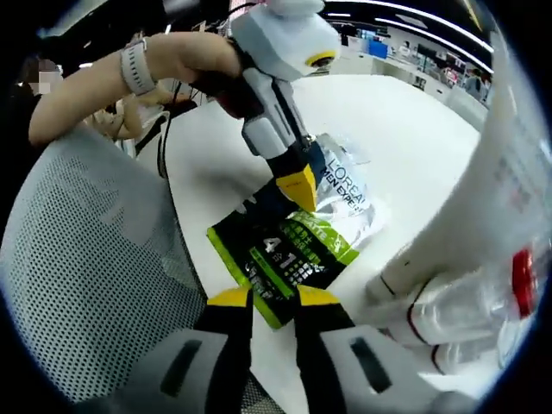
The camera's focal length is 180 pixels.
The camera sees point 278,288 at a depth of 14 cm.
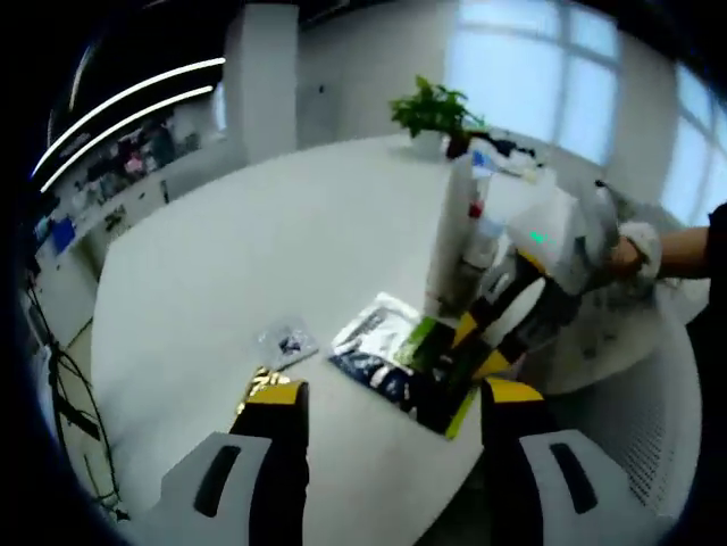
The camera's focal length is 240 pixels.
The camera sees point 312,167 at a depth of 79 cm.
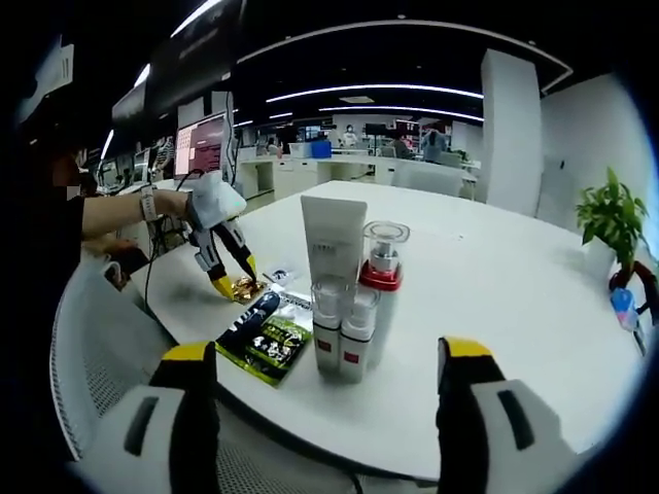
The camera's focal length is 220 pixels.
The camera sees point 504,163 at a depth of 175 cm.
